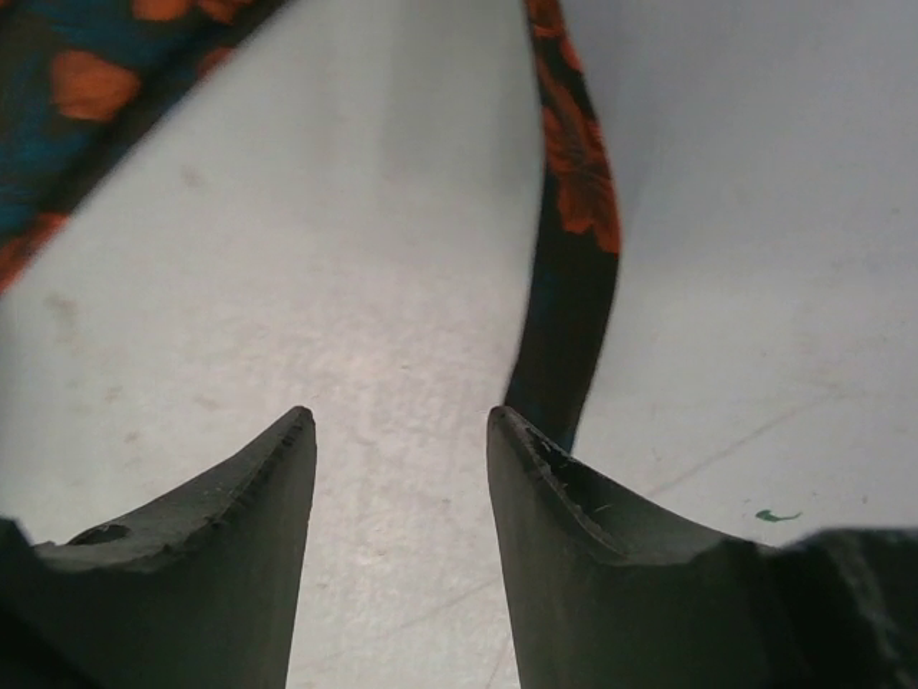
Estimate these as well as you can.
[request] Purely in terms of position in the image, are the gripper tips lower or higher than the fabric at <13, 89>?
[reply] Lower.
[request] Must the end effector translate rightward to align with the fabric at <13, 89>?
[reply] No.
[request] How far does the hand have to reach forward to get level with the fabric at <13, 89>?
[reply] Roughly 6.5 centimetres.
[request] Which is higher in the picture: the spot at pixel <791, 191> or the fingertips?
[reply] The spot at pixel <791, 191>.
